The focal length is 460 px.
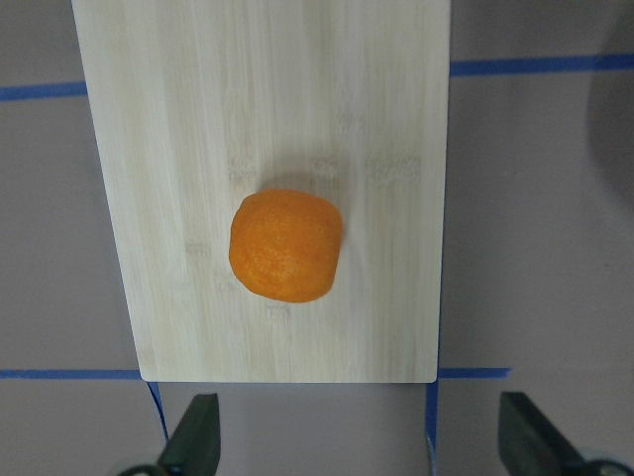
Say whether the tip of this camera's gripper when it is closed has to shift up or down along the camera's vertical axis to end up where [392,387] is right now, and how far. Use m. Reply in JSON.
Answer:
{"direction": "down", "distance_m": 0.066}

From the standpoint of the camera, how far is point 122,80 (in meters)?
0.310

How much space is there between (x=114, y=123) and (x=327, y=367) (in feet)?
0.798

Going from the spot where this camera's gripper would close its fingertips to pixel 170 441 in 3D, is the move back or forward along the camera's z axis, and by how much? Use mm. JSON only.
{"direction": "back", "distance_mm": 43}

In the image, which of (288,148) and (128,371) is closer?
(288,148)

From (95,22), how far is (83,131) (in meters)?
0.074

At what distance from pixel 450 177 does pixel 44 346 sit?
14.14 inches

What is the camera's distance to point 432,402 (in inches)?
15.25

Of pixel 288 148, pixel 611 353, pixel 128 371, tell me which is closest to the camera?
pixel 288 148

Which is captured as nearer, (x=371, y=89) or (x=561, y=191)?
(x=371, y=89)

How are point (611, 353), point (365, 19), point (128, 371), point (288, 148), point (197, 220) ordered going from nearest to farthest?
point (365, 19) < point (288, 148) < point (197, 220) < point (611, 353) < point (128, 371)

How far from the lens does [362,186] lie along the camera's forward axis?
0.324 metres

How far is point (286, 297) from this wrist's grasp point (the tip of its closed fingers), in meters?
0.129

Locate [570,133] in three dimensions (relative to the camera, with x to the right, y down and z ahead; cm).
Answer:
(16.9, -7.2, 31.0)

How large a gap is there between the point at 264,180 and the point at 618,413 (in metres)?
0.348

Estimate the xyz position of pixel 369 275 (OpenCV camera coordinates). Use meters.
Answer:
(0.038, 0.027, 0.346)

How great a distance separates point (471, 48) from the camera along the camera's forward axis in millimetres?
296

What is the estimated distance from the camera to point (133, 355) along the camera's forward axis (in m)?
0.388

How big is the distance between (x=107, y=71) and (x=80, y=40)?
0.025 meters

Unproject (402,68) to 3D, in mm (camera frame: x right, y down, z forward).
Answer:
(54, -111, 297)

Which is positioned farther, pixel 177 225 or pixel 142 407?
pixel 142 407

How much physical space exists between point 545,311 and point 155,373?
0.319 m

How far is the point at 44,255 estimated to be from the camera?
361mm

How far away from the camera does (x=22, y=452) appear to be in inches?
16.98

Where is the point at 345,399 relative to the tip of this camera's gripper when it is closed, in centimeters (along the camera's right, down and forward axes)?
(0.9, 7.8, 23.1)

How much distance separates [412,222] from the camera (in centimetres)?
33.1

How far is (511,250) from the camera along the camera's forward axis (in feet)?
1.115
